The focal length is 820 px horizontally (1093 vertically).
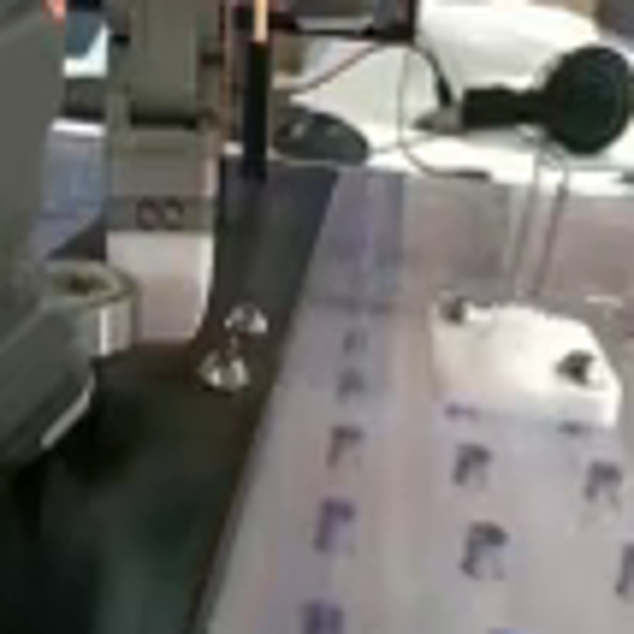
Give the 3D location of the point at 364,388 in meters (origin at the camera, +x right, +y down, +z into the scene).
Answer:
(0.010, 0.012, 0.179)

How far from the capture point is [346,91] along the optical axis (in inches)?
45.06

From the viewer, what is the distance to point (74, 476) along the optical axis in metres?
0.123

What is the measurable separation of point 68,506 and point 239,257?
0.116m

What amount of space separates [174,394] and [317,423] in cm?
3.0

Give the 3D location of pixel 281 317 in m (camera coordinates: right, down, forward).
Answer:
(-0.008, 0.000, 0.187)

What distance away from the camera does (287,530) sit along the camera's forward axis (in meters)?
0.131

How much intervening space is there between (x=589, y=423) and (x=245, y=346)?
0.073 m

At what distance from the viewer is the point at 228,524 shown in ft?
0.391

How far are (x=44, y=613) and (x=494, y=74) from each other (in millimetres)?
1014

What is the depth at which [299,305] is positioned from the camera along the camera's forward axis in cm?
19.9

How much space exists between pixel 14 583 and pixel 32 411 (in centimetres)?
1.7

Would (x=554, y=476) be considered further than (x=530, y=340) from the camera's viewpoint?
No

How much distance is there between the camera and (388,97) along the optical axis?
1.157 metres

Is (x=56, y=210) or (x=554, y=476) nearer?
(x=554, y=476)

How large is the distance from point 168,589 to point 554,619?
0.181 feet

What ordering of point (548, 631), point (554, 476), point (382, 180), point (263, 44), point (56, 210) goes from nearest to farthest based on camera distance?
point (548, 631), point (554, 476), point (56, 210), point (263, 44), point (382, 180)

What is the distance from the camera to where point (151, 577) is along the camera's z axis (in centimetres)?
10.6

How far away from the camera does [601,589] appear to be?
12.6 centimetres

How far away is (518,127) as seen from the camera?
3.200ft

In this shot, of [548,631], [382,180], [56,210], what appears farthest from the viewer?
[382,180]

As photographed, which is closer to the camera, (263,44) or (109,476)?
(109,476)

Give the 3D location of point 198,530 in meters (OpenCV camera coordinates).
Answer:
(-0.017, 0.023, 0.116)
